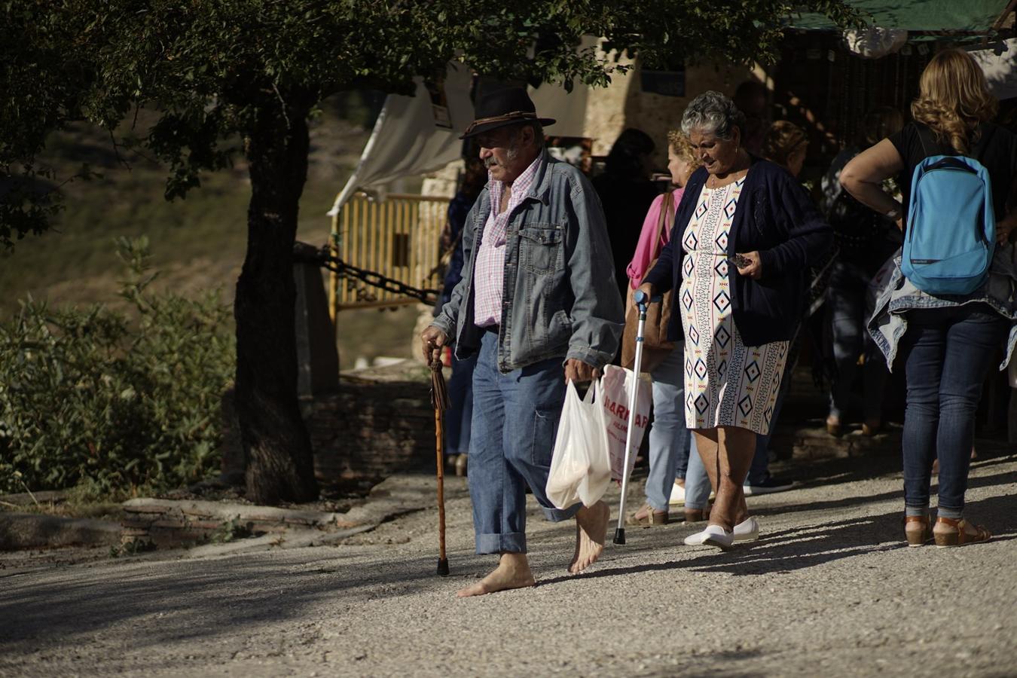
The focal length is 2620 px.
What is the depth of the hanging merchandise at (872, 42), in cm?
1556.2
